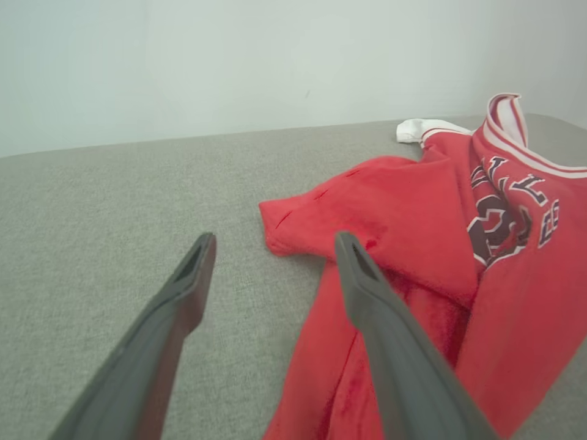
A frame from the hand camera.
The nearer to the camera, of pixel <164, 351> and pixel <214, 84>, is pixel <164, 351>.
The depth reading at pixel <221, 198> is 268 millimeters.
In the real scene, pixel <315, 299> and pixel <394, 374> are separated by 132 millimeters, point to point.
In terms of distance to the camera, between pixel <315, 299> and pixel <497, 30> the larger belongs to pixel <497, 30>.
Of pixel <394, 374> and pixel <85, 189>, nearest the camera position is pixel <394, 374>.
